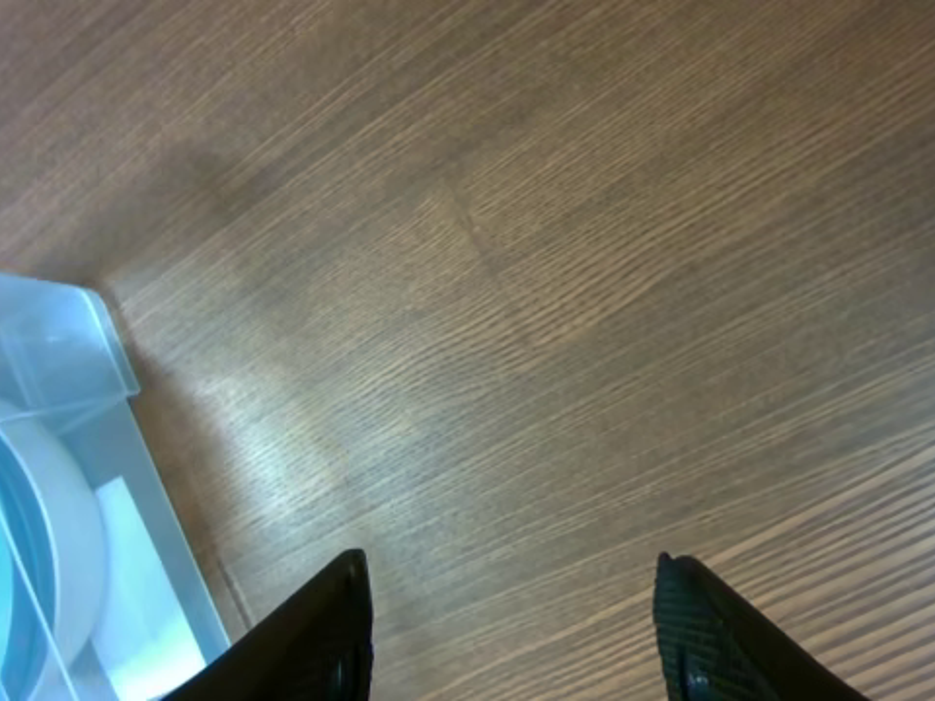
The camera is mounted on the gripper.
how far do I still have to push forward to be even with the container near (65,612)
~15 centimetres
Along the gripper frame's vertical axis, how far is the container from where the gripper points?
17 centimetres down
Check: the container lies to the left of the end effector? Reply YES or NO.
YES
